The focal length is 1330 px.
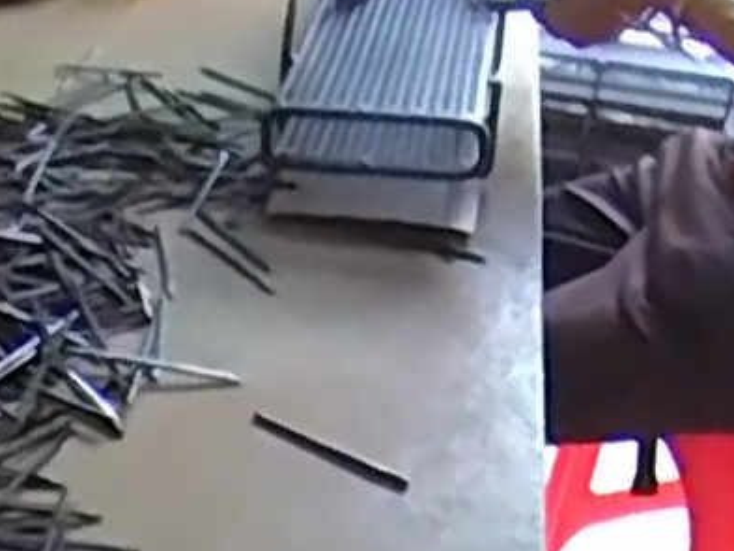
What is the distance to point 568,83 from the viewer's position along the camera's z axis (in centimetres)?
235.8

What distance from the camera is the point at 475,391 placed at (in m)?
0.780

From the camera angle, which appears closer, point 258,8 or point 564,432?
point 564,432

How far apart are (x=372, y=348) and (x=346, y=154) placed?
0.168 m

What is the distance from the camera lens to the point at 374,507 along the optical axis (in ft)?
2.198

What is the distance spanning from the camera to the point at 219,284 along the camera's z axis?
84.3 centimetres

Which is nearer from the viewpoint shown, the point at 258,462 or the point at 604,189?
the point at 258,462

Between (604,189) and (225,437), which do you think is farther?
(604,189)

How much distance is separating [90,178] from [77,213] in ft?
0.192

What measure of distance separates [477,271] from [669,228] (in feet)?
0.754

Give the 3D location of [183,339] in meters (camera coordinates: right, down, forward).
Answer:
(-0.109, 0.038, 0.791)

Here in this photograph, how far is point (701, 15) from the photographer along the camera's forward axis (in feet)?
3.300

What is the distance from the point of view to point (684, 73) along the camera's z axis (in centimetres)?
209.4

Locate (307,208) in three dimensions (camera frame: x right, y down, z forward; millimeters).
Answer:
(-41, -47, 924)

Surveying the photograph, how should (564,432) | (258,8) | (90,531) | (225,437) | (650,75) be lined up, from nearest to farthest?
(90,531) → (225,437) → (564,432) → (258,8) → (650,75)

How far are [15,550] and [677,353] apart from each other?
0.523m

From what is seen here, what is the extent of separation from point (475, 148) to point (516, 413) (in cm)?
21.7

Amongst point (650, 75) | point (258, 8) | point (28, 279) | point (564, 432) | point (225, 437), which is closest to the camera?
point (225, 437)

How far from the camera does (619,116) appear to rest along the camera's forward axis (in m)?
2.294

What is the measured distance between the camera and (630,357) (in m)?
0.975

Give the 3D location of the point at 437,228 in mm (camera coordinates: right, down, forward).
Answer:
(49, -32, 921)

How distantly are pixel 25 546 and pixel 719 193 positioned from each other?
0.645 metres

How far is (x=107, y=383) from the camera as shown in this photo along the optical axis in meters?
0.732
